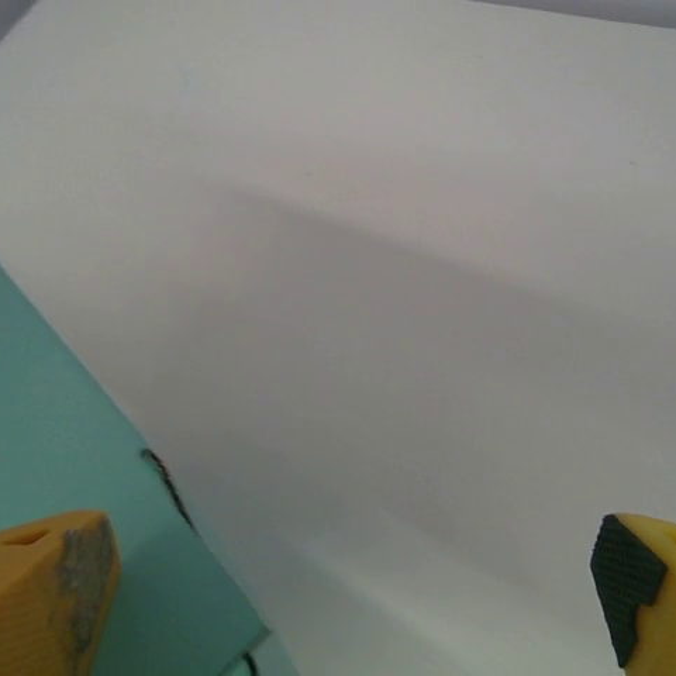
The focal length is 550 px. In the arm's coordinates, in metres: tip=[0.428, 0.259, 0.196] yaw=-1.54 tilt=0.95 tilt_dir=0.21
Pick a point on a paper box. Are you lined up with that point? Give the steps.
Paper box: at (10, 409)
Spot straight below the gripper: (451, 588)
Offset right in the picture ≈ -0.085 m
Offset up in the picture ≈ 0.034 m
Picture right, in the arm's axes = (cos(yaw), sin(yaw)) = (cos(-1.54), sin(-1.54)) = (0.031, -1.000)
Picture up, in the arm's axes = (-sin(yaw), cos(yaw)) = (1.000, 0.031)
Move = offset right × picture right + offset up × picture up = -0.085 × (0.031, -1.000) + 0.034 × (1.000, 0.031) = (0.031, 0.086) m
New position = tip + move = (0.428, 0.259) + (0.031, 0.086) = (0.459, 0.345) m
Length of the move = √(0.031² + 0.086²) = 0.091 m
Lined up (within 0.02 m)? 0.091 ≥ 0.02, so no
